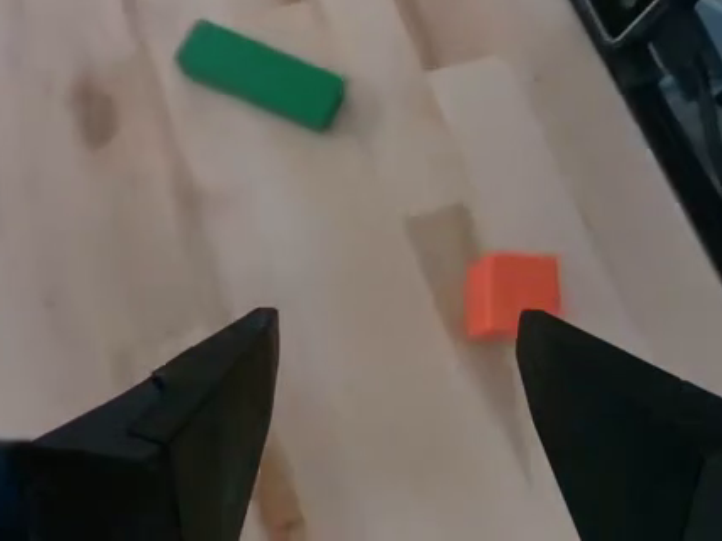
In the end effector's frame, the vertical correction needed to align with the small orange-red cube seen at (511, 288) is 3 cm down.
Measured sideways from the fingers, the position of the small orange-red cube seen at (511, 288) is 5 cm to the right.
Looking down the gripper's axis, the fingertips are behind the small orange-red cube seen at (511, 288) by 10 cm.
